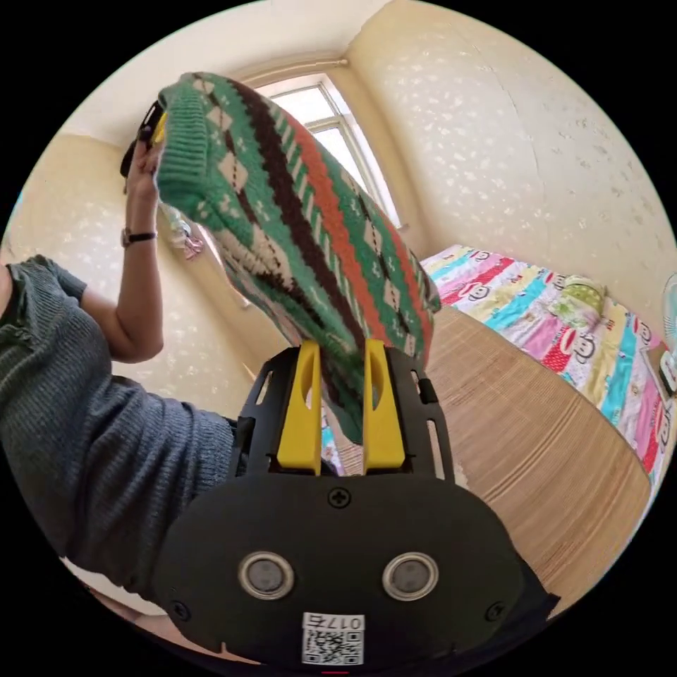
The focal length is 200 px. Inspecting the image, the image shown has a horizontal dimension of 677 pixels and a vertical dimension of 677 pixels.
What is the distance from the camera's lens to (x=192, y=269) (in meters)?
1.631

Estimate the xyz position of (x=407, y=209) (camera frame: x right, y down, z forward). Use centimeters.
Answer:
(74.1, -146.7, 174.9)

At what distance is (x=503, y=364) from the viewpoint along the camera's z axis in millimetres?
636

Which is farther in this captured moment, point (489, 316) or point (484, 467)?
point (489, 316)

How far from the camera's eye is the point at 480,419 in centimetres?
54.5

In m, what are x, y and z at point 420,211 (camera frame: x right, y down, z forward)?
(0.900, -1.482, 1.771)

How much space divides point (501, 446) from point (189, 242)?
2505mm

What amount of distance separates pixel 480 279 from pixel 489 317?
0.421 metres

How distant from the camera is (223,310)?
198.5cm

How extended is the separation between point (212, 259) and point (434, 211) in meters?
2.301

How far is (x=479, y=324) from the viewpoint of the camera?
2.768ft

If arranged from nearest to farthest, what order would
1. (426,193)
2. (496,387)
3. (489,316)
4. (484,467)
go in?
(484,467), (496,387), (489,316), (426,193)

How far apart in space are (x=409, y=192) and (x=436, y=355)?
1867 mm

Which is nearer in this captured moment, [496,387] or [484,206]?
[496,387]

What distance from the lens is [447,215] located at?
1487 mm

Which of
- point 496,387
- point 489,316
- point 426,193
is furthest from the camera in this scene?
point 426,193

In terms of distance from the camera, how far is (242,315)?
2.071 m

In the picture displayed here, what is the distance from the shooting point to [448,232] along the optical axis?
63.50 inches

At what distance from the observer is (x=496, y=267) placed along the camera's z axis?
1.090 meters

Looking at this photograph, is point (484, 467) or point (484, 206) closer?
point (484, 467)

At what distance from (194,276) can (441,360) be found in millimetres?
2298

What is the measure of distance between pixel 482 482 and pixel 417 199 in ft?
7.869

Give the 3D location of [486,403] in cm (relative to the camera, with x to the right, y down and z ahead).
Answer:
(52.7, 20.3, 57.0)
